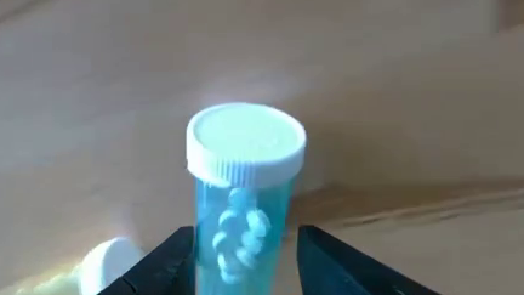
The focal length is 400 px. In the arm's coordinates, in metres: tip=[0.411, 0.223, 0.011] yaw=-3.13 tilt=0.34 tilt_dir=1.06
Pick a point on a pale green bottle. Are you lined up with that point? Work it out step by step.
Pale green bottle: pixel (238, 242)
Where the gripper would land: (253, 241)
Error right in the picture ~ -0.003 m
Error up in the picture ~ 0.008 m
Picture right, in the arm's axes = (cos(yaw), sin(yaw)) = (cos(-3.13), sin(-3.13)) = (-1.000, -0.012)
Picture up, in the arm's axes = (-sin(yaw), cos(yaw)) = (0.012, -1.000)
Move = error right * picture right + error up * picture up = -0.003 * (-1.000, -0.012) + 0.008 * (0.012, -1.000) = (0.003, -0.008) m
Target = tip + move = (0.411, 0.223) + (0.003, -0.008) = (0.414, 0.215) m
Distance to move = sqrt(0.003**2 + (-0.008)**2) = 0.009 m
Lined up (within 0.02 m)? 0.009 < 0.02, so yes
